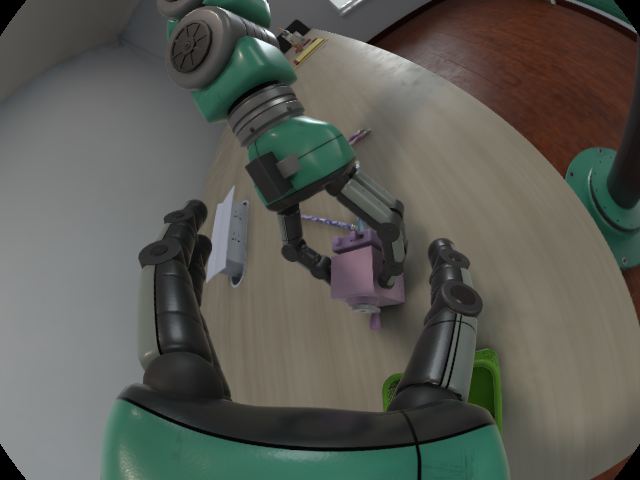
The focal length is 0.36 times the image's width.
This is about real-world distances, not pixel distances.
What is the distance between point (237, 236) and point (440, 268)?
525 mm

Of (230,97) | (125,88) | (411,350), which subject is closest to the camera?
(230,97)

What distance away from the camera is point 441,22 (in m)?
1.35

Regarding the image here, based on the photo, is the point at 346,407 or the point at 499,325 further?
the point at 346,407

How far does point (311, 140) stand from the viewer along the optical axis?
0.14 m

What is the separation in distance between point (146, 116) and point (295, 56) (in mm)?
1257

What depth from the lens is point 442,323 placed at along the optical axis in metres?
0.07

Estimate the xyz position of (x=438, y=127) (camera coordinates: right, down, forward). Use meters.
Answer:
(0.172, -0.163, 0.273)

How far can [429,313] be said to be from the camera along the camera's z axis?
0.281 ft

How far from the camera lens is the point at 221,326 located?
52.4 cm

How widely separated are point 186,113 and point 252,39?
2220 mm

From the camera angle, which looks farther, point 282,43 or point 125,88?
point 282,43

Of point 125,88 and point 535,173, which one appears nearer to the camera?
point 535,173

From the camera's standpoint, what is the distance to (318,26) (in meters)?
1.82

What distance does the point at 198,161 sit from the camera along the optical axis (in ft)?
5.04

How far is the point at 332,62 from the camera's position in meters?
0.64

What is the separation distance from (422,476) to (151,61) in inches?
126.78

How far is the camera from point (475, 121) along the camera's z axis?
0.23 m

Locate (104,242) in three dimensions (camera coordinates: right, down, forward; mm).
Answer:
(-1060, 12, 770)

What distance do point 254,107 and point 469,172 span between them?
0.24 metres

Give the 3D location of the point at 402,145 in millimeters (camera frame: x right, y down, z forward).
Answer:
(125, -143, 312)

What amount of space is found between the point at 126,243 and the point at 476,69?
238.8cm

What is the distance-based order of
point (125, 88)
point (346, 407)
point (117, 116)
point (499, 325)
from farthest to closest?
point (125, 88) → point (117, 116) → point (346, 407) → point (499, 325)
